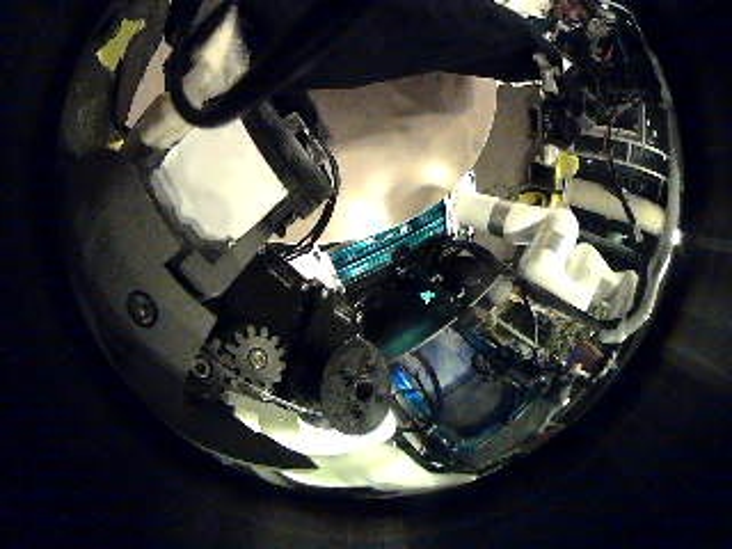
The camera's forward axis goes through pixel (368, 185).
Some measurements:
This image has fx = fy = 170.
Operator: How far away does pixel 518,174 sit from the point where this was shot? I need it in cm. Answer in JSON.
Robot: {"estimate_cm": 193.8}
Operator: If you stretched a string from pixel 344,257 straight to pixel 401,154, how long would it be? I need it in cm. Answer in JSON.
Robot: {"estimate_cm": 24.5}
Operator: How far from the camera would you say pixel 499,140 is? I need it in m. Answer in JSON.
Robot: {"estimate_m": 1.624}
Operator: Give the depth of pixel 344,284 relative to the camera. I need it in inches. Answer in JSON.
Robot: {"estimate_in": 14.5}
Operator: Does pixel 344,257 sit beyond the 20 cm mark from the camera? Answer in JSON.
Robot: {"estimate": true}
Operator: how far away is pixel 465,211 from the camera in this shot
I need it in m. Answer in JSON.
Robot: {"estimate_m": 0.417}
